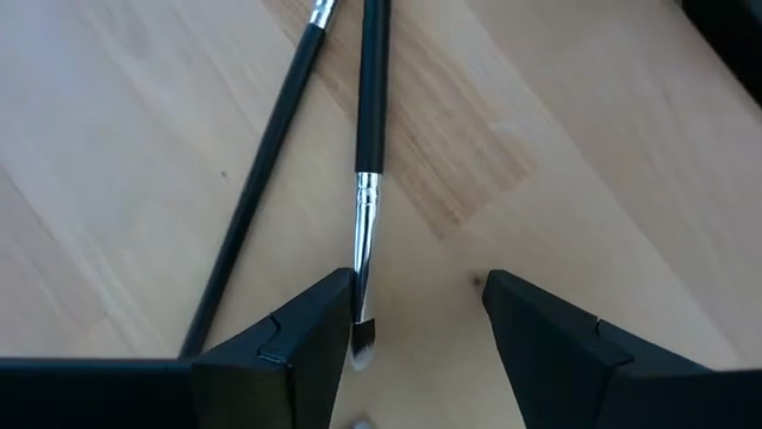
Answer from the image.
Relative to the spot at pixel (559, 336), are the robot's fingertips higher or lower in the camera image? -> Higher.
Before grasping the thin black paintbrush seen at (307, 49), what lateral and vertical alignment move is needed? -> 30 millimetres to the left; 63 millimetres up.
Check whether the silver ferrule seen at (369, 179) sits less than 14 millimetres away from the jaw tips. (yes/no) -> No.
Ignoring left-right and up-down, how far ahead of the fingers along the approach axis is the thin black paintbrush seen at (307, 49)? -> Approximately 12 millimetres.
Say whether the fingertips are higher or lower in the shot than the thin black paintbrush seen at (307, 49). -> Lower.
